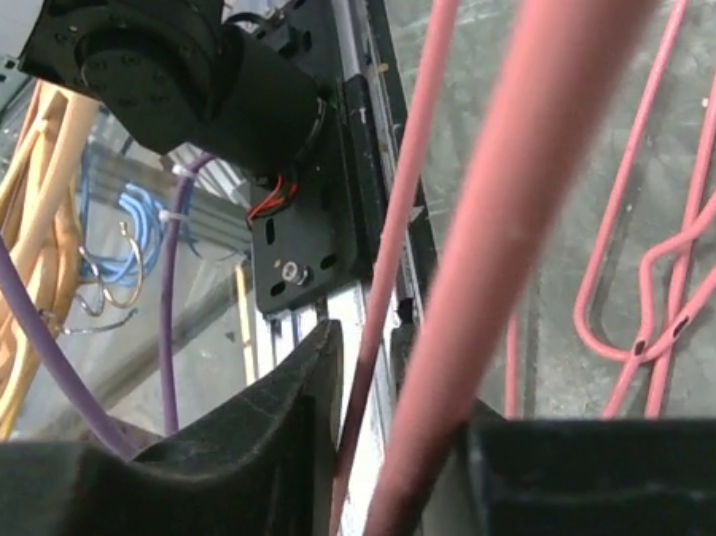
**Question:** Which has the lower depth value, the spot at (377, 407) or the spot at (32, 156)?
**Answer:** spot at (377, 407)

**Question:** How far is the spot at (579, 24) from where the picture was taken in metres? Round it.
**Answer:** 0.04

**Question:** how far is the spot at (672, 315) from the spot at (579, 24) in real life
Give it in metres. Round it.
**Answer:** 0.18

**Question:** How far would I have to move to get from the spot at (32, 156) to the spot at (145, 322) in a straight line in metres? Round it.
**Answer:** 0.18

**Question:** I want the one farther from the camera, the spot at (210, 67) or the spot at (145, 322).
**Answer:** spot at (145, 322)

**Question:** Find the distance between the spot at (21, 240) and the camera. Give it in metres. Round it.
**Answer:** 0.42

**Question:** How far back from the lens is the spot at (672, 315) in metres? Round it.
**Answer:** 0.20

